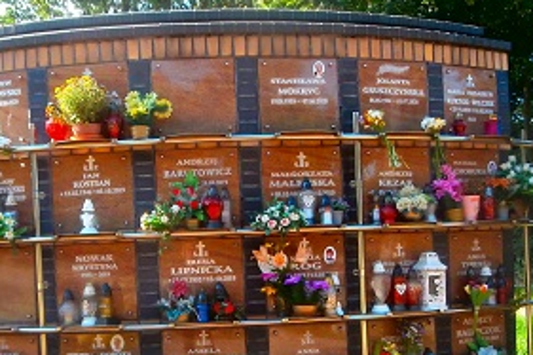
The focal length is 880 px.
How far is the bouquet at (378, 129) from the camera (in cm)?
518.6
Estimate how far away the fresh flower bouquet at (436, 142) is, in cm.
533.4
